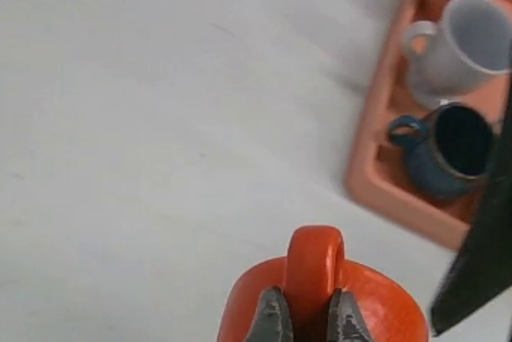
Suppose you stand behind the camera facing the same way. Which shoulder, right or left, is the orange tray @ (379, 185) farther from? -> left
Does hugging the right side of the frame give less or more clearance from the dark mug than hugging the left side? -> less
